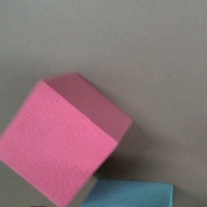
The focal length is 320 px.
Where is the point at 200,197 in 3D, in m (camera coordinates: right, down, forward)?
(0.077, 0.075, 0.241)

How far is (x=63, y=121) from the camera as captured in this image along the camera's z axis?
196 mm

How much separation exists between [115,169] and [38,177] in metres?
0.069

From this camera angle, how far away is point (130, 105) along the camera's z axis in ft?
0.797

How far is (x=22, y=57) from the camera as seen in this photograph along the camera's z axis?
259 millimetres

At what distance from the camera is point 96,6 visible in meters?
0.236

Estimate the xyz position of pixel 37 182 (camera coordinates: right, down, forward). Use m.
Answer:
(-0.040, 0.050, 0.209)

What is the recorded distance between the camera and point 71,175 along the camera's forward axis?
0.202 meters

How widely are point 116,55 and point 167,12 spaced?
0.048 m

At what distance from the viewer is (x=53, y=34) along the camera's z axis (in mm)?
249

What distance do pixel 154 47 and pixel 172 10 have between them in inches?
1.16

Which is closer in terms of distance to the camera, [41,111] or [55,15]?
[41,111]

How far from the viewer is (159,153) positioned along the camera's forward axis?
0.244 meters

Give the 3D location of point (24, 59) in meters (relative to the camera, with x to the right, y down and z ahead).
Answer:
(-0.059, -0.034, 0.259)

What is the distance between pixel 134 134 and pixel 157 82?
4.4cm

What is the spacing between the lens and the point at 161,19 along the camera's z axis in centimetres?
22.5

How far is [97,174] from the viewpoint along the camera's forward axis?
0.261 m

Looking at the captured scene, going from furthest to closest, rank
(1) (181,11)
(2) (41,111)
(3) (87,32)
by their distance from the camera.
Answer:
(3) (87,32) > (1) (181,11) > (2) (41,111)

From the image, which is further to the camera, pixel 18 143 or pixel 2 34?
pixel 2 34

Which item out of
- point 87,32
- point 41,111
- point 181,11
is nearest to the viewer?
point 41,111

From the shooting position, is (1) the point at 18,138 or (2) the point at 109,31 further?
(2) the point at 109,31

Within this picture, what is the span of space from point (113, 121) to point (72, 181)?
0.047 m

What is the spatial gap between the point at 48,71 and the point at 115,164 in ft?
0.294
